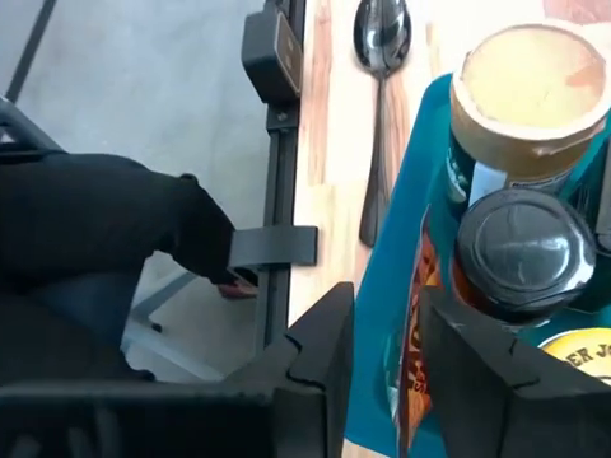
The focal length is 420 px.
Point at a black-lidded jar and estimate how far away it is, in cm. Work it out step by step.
Location: (530, 256)
Edges: (493, 192), (557, 307)
Span in pixels = sqrt((557 - 493)**2 + (307 - 192)**2) = 132 px
True span ~ 4.3 cm
Distance from the camera = focal length * true span / span in pixels = 420 * 4.3 / 132 = 13.7 cm
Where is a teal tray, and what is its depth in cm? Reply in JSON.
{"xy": [411, 155], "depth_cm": 20.4}
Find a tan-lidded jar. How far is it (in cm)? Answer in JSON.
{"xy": [533, 82], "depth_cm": 15.4}
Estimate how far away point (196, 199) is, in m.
0.70
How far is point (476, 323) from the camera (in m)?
0.08
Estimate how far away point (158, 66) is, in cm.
156.2
